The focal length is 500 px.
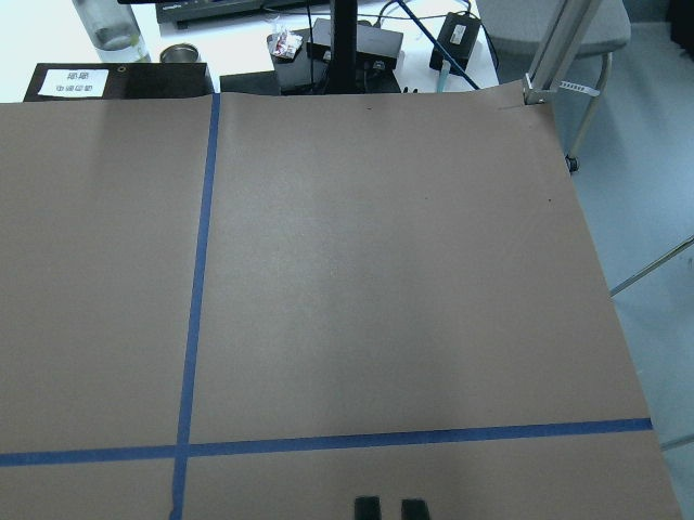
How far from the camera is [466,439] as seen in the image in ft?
1.387

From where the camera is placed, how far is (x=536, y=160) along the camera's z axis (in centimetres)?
56.8

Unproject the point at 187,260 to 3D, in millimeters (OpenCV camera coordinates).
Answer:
(-159, 2, 495)

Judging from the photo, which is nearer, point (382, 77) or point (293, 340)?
point (293, 340)

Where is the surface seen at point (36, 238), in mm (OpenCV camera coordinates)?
(-312, -20, 501)

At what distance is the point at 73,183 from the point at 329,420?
0.369m

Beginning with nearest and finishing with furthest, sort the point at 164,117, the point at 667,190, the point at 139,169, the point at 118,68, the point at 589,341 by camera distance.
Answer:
the point at 589,341, the point at 139,169, the point at 164,117, the point at 118,68, the point at 667,190

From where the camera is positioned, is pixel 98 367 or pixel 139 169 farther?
pixel 139 169

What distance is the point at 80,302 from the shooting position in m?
0.470

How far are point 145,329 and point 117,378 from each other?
1.89 inches

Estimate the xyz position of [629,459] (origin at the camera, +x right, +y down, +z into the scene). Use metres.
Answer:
(0.235, 0.169, 0.418)

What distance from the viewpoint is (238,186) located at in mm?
539

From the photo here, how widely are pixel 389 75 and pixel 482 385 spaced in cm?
50.6

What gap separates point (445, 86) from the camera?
759 millimetres

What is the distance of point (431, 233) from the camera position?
0.519 meters

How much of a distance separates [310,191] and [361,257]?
0.097 metres

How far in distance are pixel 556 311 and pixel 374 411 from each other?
20.1 cm

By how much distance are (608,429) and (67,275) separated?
0.514 metres

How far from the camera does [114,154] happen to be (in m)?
0.554

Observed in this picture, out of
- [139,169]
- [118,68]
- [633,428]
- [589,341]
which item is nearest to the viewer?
[633,428]

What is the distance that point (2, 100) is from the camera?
720 millimetres

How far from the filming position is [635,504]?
402 mm

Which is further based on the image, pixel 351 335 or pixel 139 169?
pixel 139 169
